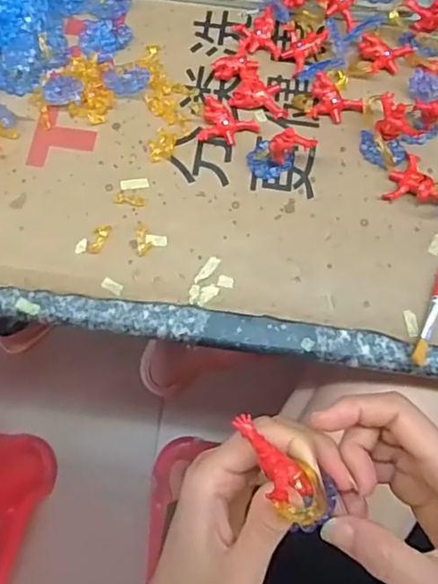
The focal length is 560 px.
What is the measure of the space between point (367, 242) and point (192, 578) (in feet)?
0.828

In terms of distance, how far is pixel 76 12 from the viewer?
18.27 inches

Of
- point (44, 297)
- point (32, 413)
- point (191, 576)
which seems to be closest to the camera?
point (191, 576)

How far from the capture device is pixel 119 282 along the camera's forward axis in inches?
16.29

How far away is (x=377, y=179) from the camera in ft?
1.441

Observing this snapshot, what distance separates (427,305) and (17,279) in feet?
0.982

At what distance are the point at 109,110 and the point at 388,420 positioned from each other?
312 millimetres

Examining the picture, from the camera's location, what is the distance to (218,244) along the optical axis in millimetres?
423

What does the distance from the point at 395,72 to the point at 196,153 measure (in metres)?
0.188

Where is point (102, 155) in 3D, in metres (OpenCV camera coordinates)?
(-0.093, -0.110, 0.436)

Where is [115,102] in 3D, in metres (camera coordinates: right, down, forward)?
(-0.086, -0.157, 0.446)

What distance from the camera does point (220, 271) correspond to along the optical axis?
41.8 cm

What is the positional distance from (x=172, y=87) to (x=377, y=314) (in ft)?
0.795

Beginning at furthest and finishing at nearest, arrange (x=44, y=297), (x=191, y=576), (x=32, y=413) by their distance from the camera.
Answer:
(x=32, y=413)
(x=44, y=297)
(x=191, y=576)

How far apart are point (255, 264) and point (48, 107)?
21.3 centimetres

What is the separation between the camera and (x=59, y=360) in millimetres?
1083

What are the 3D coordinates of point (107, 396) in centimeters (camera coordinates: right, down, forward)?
(-21.2, 19.0, 110.2)

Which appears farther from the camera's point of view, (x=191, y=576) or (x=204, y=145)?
(x=204, y=145)

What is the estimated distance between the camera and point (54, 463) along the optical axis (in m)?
1.121

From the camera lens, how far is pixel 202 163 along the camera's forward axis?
43.8 cm

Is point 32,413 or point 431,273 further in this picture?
point 32,413

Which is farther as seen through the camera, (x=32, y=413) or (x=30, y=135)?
(x=32, y=413)

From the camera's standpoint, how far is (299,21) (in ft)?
1.519
